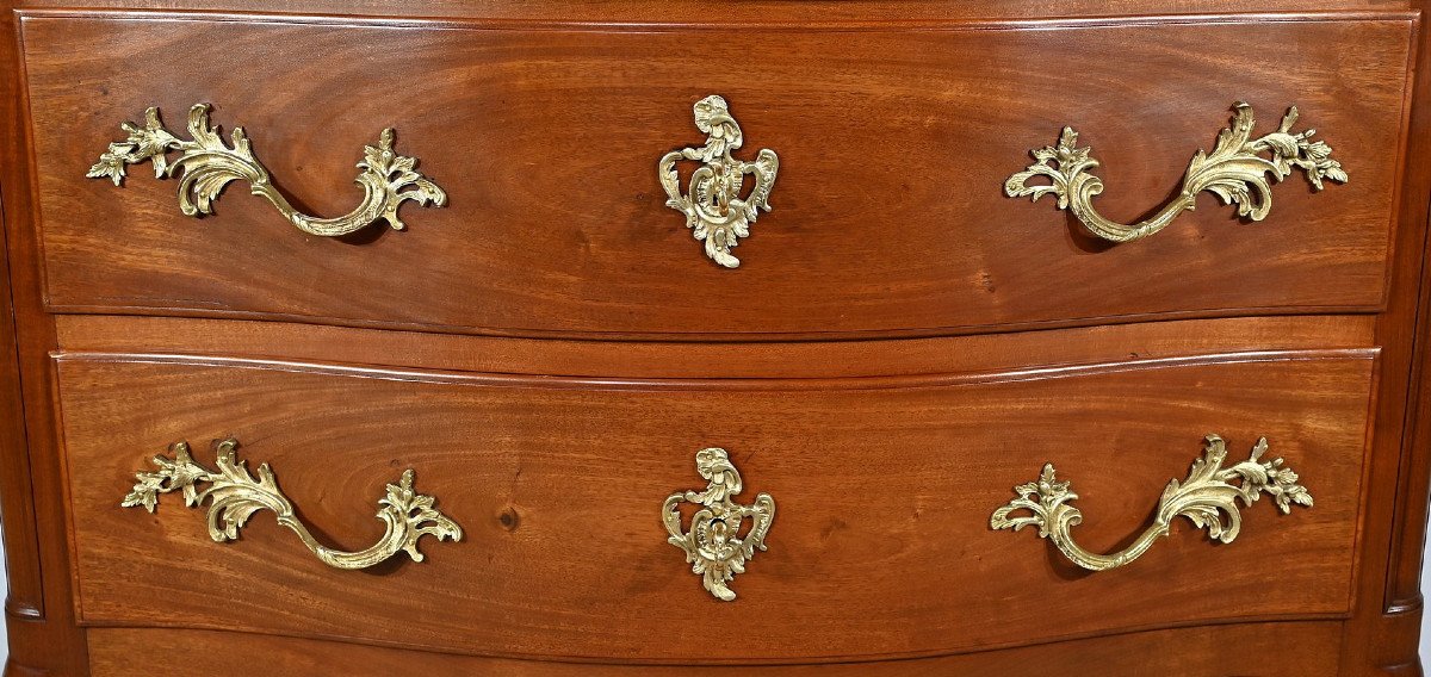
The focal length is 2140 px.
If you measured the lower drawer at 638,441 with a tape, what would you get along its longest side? 2.5 ft
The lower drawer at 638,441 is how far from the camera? 4.1 ft
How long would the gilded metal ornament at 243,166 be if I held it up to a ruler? 0.6 ft
